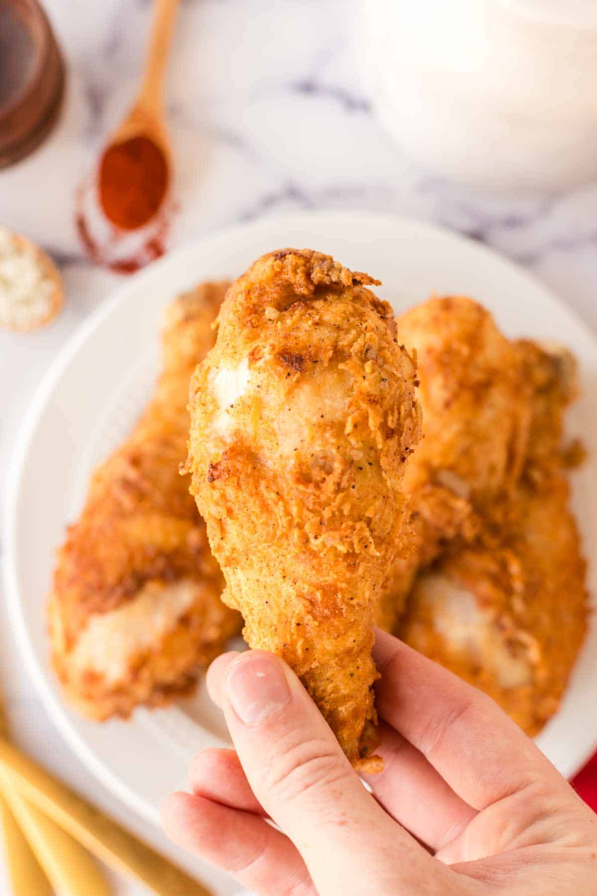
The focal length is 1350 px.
- Check whether the distance from the camera to point (498, 358) exceeds 300 mm. Answer in JSON.
- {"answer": true}
- Range to the fried chicken drumstick at (305, 471) (millimetres)? Answer in JSON.
- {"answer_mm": 318}
- What's nearer the camera in this picture, point (227, 403) or point (529, 554)? Answer in JSON.
- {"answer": "point (227, 403)"}
- How far does the camera sit from point (215, 372) (millimetres)? Answer in JSON.
- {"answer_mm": 328}
